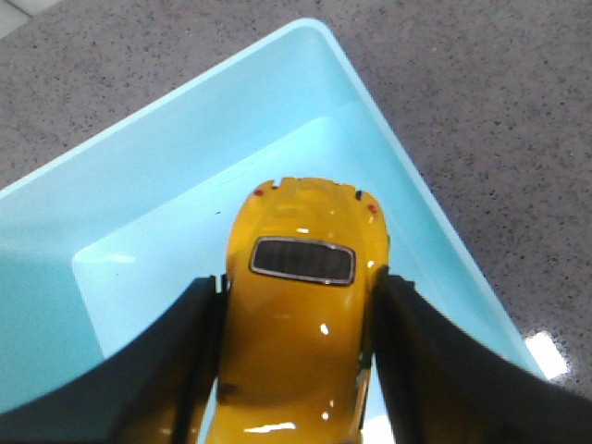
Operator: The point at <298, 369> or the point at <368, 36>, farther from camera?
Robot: the point at <368, 36>
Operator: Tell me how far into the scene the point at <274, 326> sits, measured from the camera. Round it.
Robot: 11 cm
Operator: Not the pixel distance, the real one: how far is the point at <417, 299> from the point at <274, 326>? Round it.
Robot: 3 cm
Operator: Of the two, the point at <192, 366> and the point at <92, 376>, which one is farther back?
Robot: the point at <192, 366>
